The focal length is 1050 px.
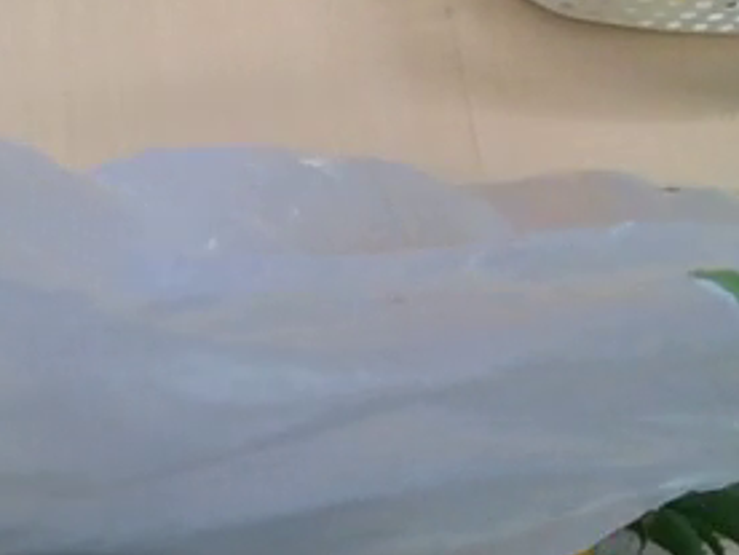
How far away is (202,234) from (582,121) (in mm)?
162

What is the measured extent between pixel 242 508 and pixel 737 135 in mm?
391

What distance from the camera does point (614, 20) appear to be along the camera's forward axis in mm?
436

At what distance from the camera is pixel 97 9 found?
1.331 ft

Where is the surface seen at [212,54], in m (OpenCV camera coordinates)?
(-0.062, -0.087, 0.411)

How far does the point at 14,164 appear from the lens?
1.248ft

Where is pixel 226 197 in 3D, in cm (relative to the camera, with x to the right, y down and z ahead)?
(-5.5, -3.0, 39.5)

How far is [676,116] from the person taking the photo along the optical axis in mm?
449

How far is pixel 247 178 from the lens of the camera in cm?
39.5

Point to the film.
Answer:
(180,376)

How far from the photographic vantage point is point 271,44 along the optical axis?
16.46 inches

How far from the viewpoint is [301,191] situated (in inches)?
15.81

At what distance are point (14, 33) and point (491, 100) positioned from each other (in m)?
0.191

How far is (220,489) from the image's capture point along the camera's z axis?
111mm
